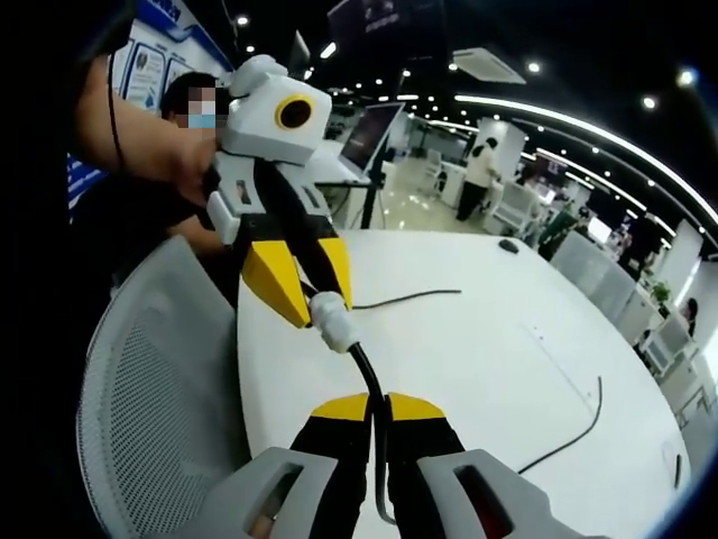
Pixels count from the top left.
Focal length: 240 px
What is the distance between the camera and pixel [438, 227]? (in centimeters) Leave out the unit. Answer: 317.7
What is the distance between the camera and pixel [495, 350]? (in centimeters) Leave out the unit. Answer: 39.7
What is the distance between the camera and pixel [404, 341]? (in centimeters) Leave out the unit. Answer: 38.2
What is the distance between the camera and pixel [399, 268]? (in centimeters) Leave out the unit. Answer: 56.2
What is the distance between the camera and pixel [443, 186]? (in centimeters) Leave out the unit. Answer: 424.3
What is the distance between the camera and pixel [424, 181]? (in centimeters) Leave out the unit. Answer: 461.4
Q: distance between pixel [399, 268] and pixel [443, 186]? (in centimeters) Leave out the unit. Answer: 431.0
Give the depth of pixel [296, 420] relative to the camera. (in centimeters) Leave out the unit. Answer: 24.1
